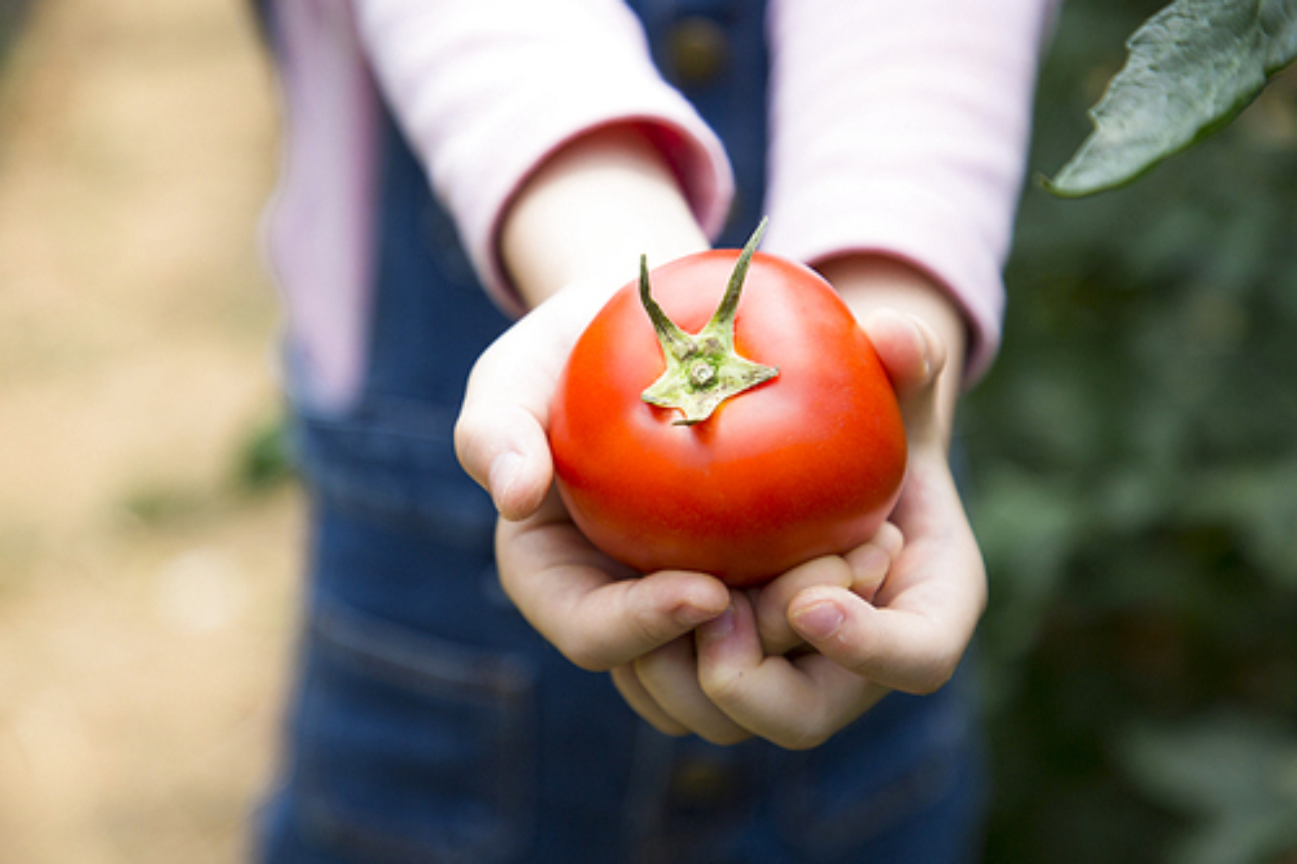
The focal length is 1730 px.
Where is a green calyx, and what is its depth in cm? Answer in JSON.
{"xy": [704, 351], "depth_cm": 40.3}
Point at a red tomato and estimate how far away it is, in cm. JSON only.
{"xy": [745, 447], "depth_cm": 39.7}
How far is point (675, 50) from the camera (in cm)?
56.4
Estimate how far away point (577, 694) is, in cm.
59.5
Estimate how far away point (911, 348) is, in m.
0.413
